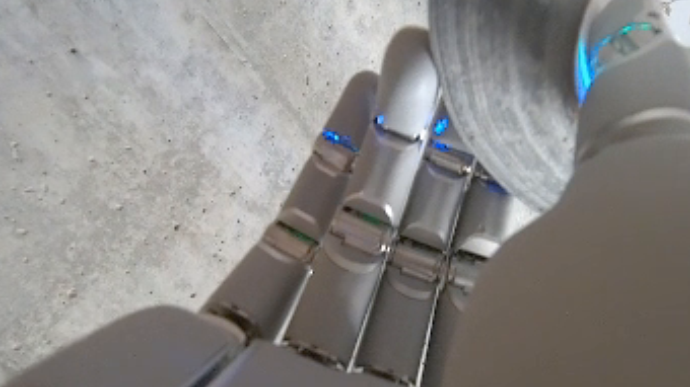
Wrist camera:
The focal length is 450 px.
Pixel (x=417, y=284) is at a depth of 11.5 cm.
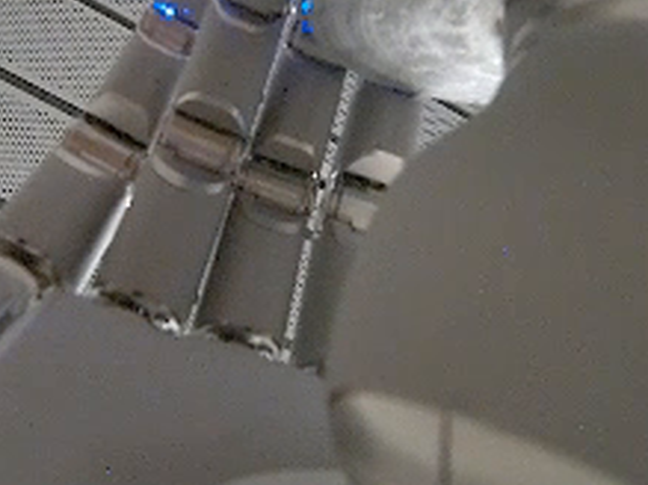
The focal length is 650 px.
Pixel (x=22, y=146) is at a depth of 96.9 cm.
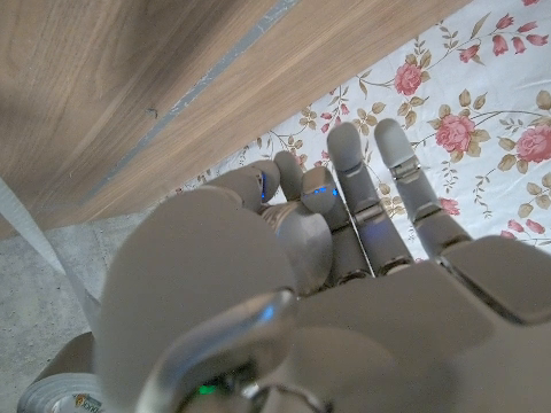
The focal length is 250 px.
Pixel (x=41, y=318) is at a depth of 70.3 cm.
